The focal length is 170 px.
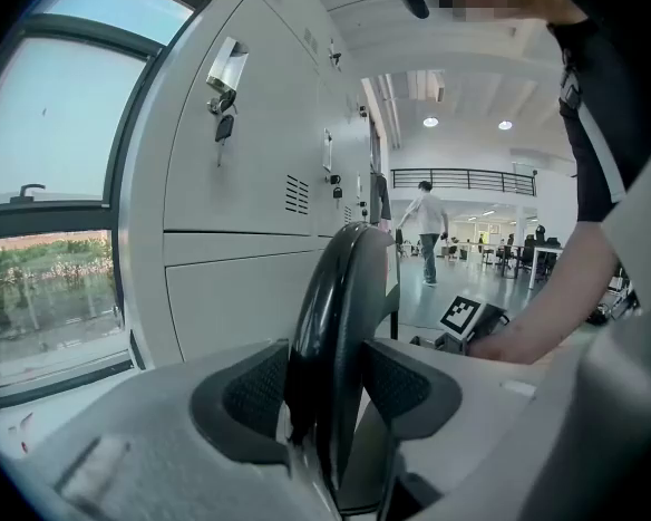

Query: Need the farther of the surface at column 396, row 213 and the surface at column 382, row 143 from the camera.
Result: the surface at column 396, row 213
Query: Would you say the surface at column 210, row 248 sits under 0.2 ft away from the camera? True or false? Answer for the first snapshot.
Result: false
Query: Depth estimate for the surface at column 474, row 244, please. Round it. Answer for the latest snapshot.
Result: 17 ft
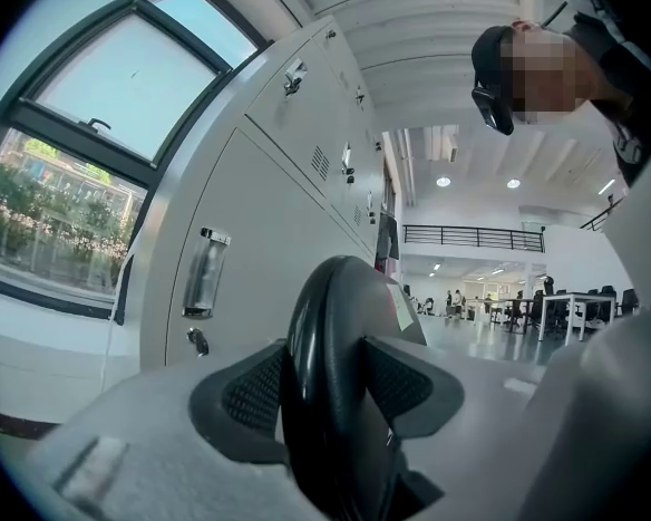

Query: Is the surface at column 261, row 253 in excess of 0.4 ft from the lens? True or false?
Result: true
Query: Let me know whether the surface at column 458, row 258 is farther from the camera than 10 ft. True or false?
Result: true
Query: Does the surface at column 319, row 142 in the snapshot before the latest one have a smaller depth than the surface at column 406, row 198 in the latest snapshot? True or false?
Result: true
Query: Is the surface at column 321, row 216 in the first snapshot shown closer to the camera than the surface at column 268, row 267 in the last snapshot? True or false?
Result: false
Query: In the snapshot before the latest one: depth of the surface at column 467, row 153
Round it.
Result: 15 ft
